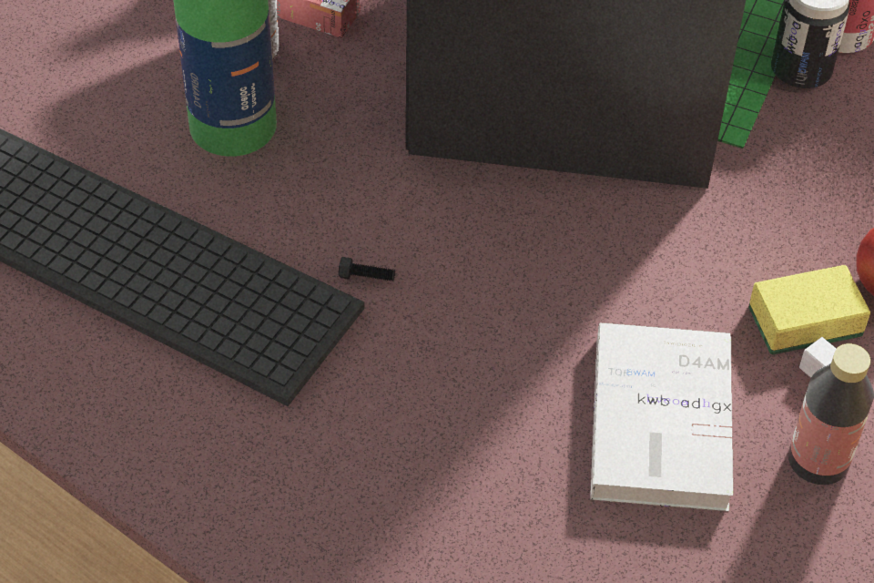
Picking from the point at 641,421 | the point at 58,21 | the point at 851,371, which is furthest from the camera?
the point at 58,21

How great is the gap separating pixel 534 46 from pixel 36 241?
50.3 centimetres

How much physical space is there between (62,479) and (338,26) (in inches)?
23.35

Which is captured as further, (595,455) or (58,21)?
(58,21)

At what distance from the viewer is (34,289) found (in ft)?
5.618

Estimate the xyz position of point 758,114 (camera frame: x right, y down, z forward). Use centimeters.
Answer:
(32.9, -18.1, 187.3)

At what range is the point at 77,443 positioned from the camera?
1605 mm

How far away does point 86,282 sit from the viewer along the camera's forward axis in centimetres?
169.6

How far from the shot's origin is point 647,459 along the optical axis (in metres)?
1.575

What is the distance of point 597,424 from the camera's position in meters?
1.597

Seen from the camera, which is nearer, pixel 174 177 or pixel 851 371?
pixel 851 371

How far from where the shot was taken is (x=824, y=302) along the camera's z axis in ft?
5.491

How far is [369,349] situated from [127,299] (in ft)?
0.746

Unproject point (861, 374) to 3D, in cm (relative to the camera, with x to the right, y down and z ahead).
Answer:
(34.6, 6.8, 149.0)

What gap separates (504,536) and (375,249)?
33.7 cm

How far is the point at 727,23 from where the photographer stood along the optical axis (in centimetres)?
163.4

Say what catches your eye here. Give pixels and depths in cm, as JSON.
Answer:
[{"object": "keyboard", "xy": [167, 273], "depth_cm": 170.5}, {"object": "book", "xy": [662, 417], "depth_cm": 160.3}]

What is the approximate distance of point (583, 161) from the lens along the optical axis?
5.901 ft
